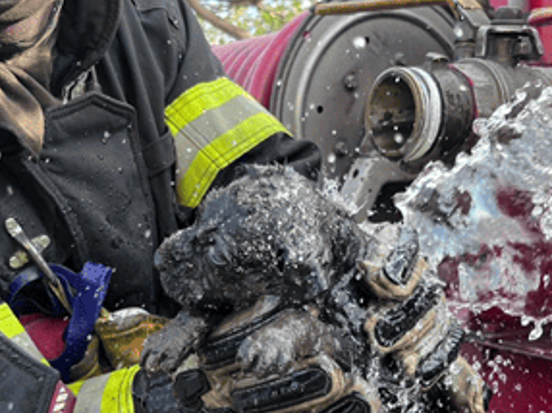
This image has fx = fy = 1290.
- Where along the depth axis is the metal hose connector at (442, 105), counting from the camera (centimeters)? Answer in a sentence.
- The metal hose connector at (442, 105) sits 129 centimeters from the camera.
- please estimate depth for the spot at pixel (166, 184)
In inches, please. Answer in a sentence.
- Measured from the camera, the spot at pixel (166, 184) is 56 inches away.
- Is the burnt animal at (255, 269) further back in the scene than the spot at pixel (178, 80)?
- No.
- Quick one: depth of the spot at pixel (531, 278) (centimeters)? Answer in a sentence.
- The camera is separated from the spot at pixel (531, 278) by 139 centimeters.
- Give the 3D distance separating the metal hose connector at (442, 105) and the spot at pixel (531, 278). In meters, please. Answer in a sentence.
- The spot at pixel (531, 278) lies at a distance from the metal hose connector at (442, 105) of about 0.23 meters.
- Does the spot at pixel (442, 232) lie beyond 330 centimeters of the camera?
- No.
